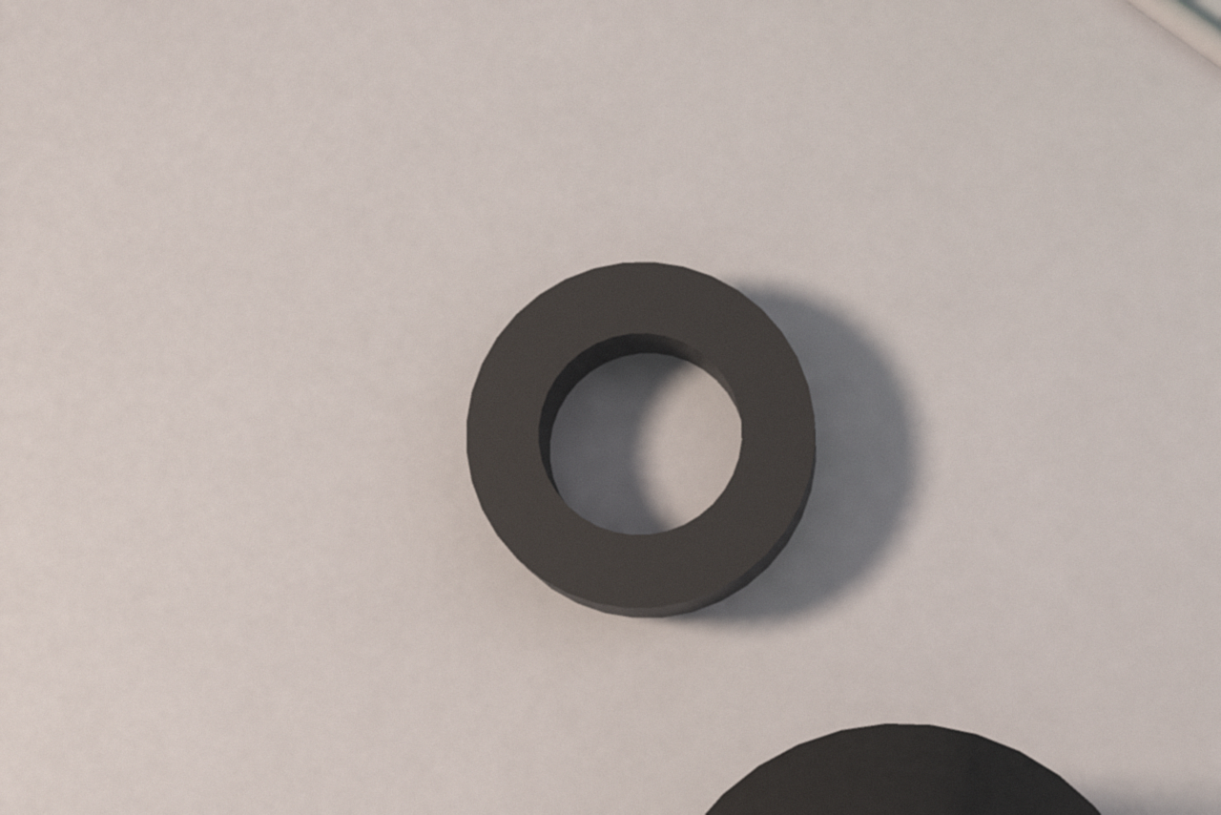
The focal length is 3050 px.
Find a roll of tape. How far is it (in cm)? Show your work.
Location: (595, 337)
Opposite edges: (635, 263), (646, 618)
Size in the image = √((646 − 635)² + (618 − 263)²) = 355 px
Actual size ≈ 5.6 cm
Distance from the camera = focal length × actual size ÷ size in the image = 3050 × 5.6 ÷ 355 = 48.1 cm
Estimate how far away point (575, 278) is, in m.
0.483
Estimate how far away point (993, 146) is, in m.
0.501
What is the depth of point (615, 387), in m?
0.499
